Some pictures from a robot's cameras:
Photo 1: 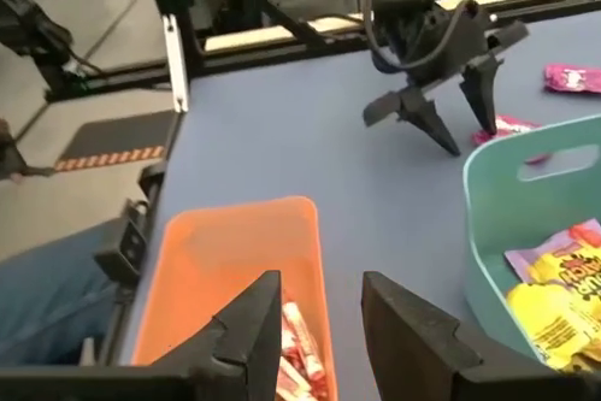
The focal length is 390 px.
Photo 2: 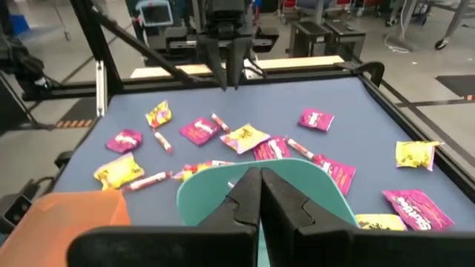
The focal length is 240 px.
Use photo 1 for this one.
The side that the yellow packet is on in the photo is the right.
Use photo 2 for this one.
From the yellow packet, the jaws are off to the right as seen in the photo.
